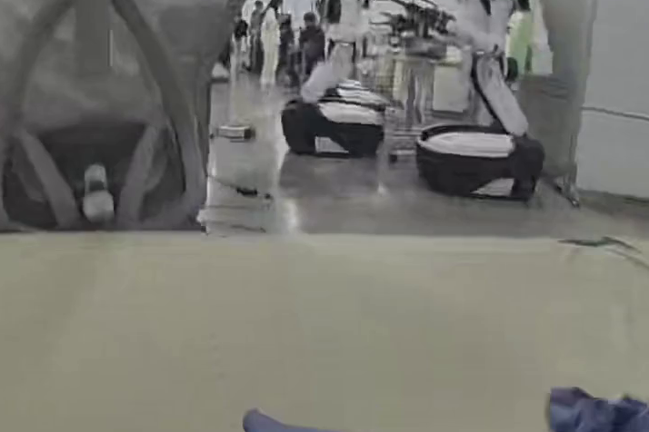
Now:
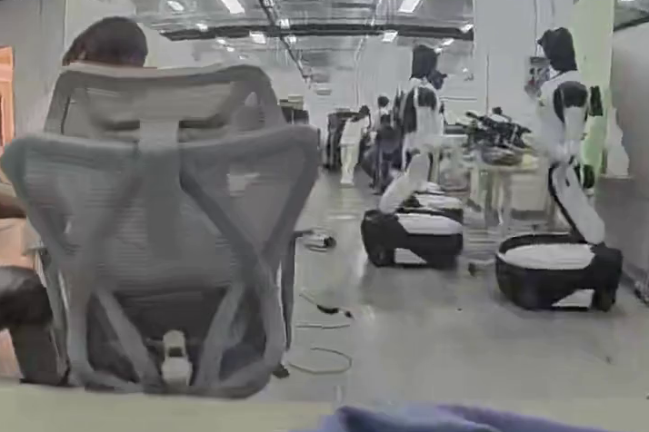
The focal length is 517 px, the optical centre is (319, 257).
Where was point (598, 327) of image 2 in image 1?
[517, 213]
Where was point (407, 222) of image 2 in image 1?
[329, 112]
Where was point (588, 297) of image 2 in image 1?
[508, 186]
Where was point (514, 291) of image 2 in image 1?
[434, 178]
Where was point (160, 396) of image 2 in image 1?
[82, 233]
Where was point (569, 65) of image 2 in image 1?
out of view
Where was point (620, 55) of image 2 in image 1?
out of view
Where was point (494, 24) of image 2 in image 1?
out of view
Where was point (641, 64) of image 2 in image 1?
out of view
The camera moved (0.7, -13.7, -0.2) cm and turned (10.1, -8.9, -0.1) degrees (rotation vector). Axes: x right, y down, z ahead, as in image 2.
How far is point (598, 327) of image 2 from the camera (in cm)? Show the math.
In image 1: (517, 213)
Lens distortion: too large to triangulate
Estimated depth ≈ 236.1 cm
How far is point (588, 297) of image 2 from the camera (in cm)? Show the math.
In image 1: (508, 186)
Lens distortion: too large to triangulate
Estimated depth ≈ 255.5 cm
